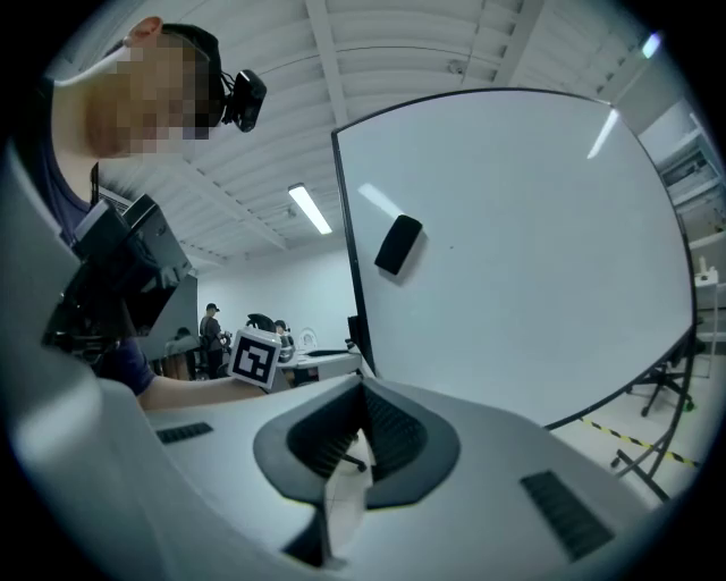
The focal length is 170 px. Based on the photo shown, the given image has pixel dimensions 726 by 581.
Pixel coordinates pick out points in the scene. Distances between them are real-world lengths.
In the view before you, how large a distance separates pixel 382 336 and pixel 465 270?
0.657 feet

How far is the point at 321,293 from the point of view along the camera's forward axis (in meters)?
3.277

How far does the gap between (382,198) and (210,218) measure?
3173mm

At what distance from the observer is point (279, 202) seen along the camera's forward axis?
2.287 meters

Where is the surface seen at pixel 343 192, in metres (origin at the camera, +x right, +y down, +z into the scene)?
(-0.048, -0.239, 0.391)

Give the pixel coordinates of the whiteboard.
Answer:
(533, 262)

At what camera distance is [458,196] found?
0.291 meters

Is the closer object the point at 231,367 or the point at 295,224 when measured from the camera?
the point at 231,367

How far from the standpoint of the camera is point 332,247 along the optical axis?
3410mm

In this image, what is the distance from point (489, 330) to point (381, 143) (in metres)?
0.492

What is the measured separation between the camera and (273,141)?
1305 millimetres

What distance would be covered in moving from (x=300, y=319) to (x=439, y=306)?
3.288 m

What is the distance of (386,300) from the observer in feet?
1.088

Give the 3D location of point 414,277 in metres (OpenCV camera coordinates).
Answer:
(0.099, -0.020, 0.315)

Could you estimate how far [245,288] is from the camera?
3426 millimetres

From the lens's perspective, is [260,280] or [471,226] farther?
[260,280]

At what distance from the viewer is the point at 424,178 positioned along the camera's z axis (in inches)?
12.49

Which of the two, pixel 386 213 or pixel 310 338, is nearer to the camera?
pixel 386 213
